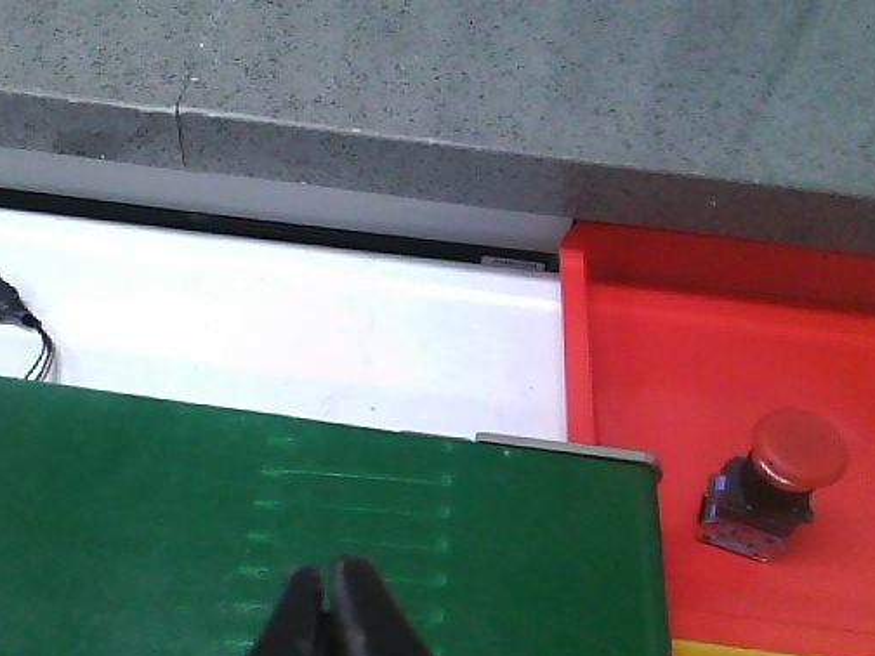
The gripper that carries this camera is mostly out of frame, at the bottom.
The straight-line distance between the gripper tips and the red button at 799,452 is 12 inches.
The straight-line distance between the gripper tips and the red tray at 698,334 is 17 inches.
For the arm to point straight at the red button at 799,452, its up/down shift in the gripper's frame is 3 inches down.
